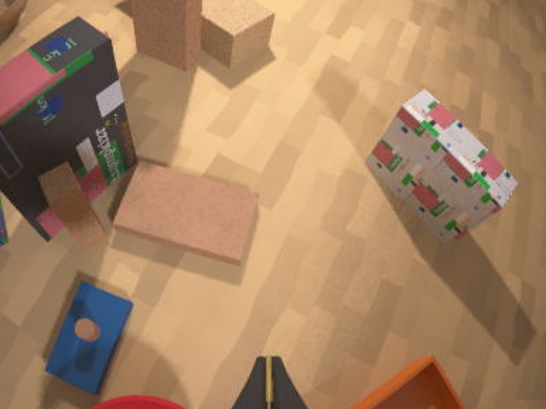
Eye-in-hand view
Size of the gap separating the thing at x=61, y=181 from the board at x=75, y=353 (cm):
2.8
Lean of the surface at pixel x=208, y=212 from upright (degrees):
90
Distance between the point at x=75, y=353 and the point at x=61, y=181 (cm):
12.5
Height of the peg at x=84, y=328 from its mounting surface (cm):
1.7
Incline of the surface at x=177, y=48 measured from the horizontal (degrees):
90
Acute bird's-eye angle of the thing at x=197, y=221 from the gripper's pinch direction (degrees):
14
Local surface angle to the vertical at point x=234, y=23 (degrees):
90
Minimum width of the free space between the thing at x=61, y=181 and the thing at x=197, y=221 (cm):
0.9
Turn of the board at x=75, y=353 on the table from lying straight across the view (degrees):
73
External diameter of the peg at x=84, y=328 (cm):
1.5
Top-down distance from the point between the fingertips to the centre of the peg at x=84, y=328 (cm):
11.5
